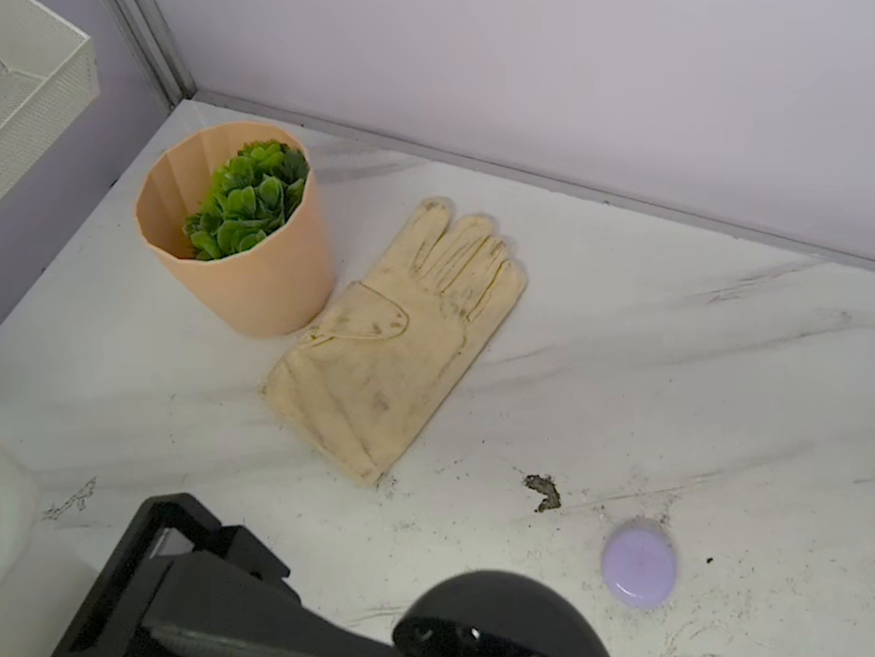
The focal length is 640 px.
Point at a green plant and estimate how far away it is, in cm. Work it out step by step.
Location: (258, 184)
Edge pixels: (193, 244), (301, 153)
Apparent span = sqrt((301 - 193)^2 + (244 - 153)^2) = 141 px
True span: about 10.6 cm
Distance = focal length * true span / apparent span = 640 * 10.6 / 141 = 48.1 cm
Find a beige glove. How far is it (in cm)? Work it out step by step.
Location: (384, 354)
Edge pixels: (310, 442), (491, 235)
Apparent span = sqrt((491 - 310)^2 + (442 - 235)^2) = 275 px
True span: about 23.4 cm
Distance = focal length * true span / apparent span = 640 * 23.4 / 275 = 54.5 cm
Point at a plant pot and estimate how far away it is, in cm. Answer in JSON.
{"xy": [265, 286], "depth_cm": 48.9}
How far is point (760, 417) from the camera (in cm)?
49.3
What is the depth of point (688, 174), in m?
0.577
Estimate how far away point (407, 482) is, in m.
0.490
